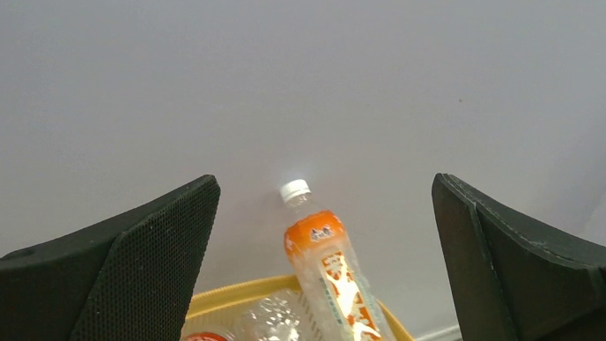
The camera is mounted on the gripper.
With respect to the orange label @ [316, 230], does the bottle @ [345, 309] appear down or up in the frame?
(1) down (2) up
1
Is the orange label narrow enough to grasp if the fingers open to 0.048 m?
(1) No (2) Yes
2
